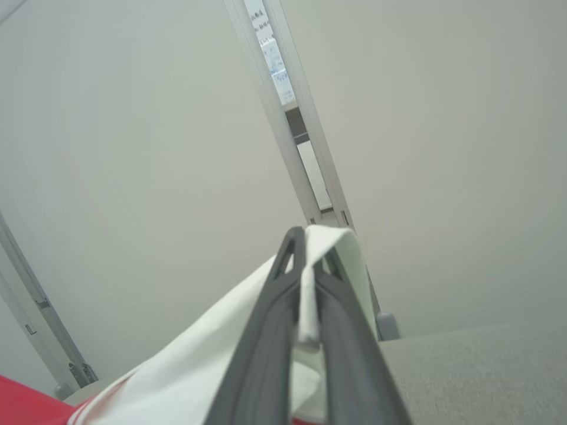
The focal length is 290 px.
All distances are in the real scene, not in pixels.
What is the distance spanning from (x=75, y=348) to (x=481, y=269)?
1.278 meters

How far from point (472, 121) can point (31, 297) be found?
133.1 cm

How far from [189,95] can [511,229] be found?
2.366 feet

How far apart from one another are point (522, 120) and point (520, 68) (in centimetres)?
8.7

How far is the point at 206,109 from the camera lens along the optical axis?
2.115 ft

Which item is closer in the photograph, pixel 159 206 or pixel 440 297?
pixel 440 297

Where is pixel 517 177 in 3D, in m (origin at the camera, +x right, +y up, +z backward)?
(0.433, 0.064, -0.509)

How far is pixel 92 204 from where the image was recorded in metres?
0.815

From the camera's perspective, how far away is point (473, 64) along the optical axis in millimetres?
481

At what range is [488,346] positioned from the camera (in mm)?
314

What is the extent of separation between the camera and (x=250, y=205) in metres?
0.680

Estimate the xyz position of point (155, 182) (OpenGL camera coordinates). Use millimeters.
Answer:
(-316, 74, -735)

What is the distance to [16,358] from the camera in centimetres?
88.5

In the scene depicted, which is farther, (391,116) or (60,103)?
(60,103)

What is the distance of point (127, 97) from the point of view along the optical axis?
0.693 m

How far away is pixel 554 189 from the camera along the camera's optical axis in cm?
49.4

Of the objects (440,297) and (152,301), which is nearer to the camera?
(440,297)
